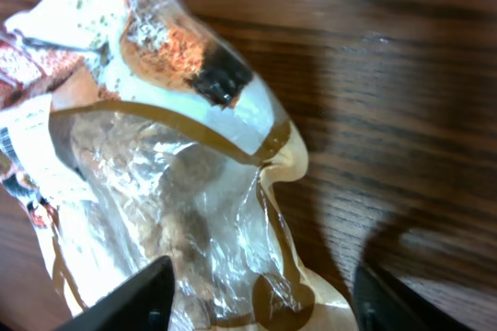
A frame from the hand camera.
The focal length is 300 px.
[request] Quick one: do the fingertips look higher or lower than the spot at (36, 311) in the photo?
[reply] higher
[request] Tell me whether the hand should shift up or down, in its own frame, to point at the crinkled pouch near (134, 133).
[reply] up
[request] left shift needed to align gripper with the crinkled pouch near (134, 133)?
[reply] yes
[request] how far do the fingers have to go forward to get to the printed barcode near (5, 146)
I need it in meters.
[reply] 0.039 m
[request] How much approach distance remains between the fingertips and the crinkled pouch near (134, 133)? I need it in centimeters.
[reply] 2.1 cm
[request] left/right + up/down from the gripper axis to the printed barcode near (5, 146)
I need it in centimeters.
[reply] 10.4 cm to the left and 2.8 cm up
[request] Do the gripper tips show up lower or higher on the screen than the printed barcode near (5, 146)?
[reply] lower
